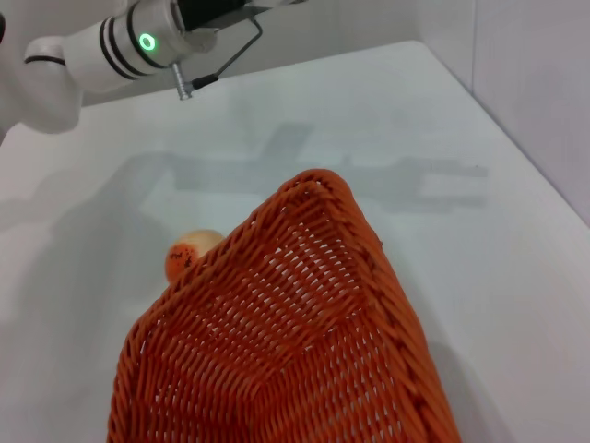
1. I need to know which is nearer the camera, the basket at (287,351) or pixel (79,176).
The basket at (287,351)
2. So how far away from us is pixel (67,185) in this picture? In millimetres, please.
670 millimetres
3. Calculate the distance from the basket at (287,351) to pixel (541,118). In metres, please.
0.319 metres
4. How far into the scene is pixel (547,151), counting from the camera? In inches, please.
20.6 inches
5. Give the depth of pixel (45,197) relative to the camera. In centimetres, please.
65.9 centimetres
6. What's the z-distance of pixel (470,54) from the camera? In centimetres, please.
65.0 centimetres
